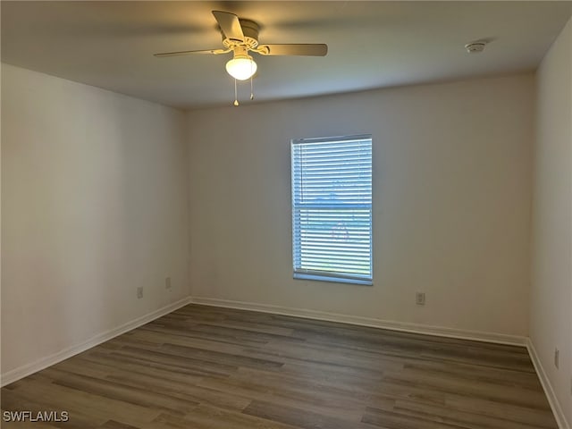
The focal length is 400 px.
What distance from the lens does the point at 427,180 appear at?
3.81 metres

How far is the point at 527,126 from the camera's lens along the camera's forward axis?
3447 mm

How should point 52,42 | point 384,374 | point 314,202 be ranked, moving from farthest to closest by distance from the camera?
point 314,202 → point 384,374 → point 52,42

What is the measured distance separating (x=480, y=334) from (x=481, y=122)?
76.1 inches

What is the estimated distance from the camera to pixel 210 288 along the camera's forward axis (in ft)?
16.3

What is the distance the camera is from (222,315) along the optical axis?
453 cm

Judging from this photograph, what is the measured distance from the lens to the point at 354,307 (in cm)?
421

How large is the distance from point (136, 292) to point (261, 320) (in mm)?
1354

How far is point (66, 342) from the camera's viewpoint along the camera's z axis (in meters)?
3.45

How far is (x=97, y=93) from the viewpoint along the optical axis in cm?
371

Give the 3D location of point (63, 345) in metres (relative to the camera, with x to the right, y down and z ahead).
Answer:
(-1.90, 1.11, 3.42)

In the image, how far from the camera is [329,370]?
10.3ft

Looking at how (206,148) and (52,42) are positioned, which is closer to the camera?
(52,42)

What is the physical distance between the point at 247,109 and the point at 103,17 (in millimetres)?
2443

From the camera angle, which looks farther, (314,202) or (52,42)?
(314,202)

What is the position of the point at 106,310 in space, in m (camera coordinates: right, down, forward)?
(-1.72, 0.92, 3.86)

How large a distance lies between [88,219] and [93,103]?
107cm

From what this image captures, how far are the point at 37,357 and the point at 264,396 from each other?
6.19ft

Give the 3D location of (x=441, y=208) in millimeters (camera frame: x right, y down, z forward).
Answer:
(1460, -55, 3777)

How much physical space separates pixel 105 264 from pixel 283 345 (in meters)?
1.86

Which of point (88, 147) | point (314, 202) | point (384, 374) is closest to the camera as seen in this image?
point (384, 374)

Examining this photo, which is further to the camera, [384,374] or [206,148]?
[206,148]

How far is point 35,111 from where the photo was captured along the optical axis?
3164mm
